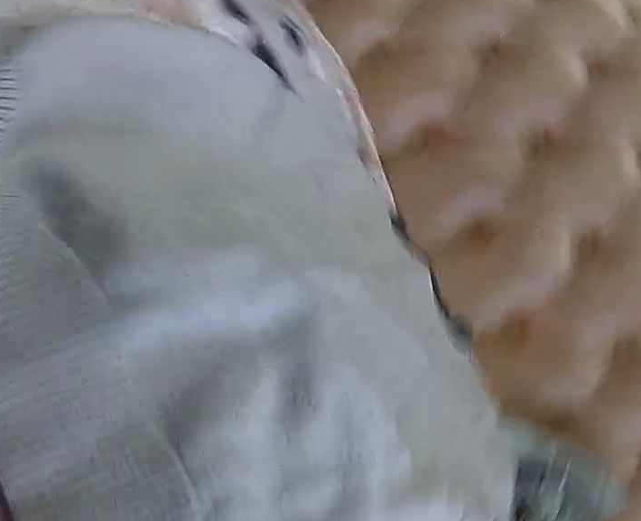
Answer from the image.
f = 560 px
Can you tell me which is farther away, the point at (568, 403) or the point at (239, 348)?
Answer: point at (568, 403)
distance camera the point at (101, 220)
(in cm)
Answer: 16.1
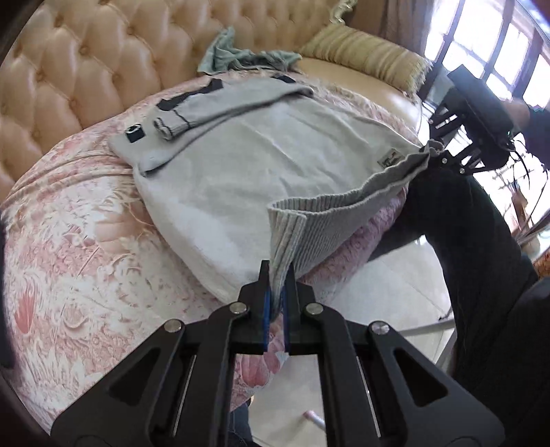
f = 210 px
Can you tell me which is farther away, the point at (327, 325) or the point at (125, 151)?
Answer: point at (125, 151)
distance camera the point at (156, 186)
(in cm)
Answer: 21.1
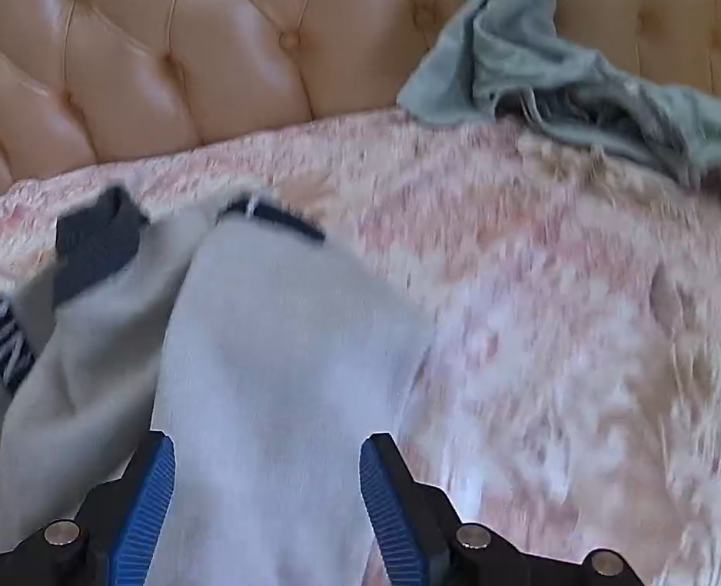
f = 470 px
Can you tell me which is farther away, the point at (228, 476) or the point at (463, 443)?
Answer: point at (463, 443)
distance camera the point at (166, 465)
(in cm)
Answer: 10.0
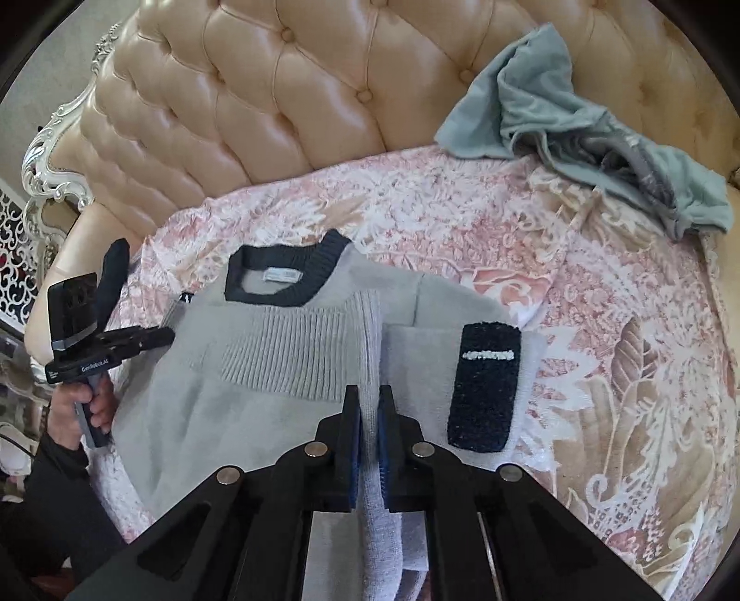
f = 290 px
Can you tell me which is farther away, the point at (333, 321) or the point at (408, 493)?
Answer: point at (333, 321)
distance camera the point at (453, 184)
(in cm)
Answer: 22.3
